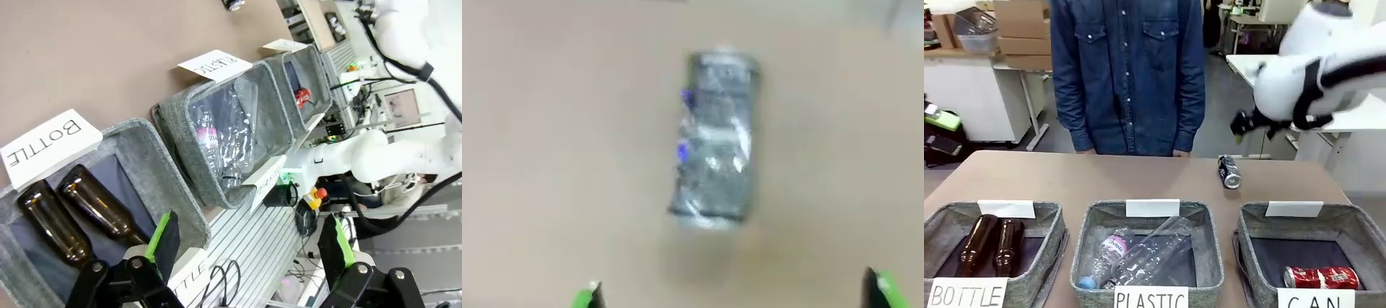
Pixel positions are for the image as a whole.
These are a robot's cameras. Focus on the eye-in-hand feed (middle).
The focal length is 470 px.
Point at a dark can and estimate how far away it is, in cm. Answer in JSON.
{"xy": [716, 137], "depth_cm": 28.7}
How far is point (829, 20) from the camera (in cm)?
32.8
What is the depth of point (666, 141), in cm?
33.0
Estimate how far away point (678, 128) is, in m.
0.330
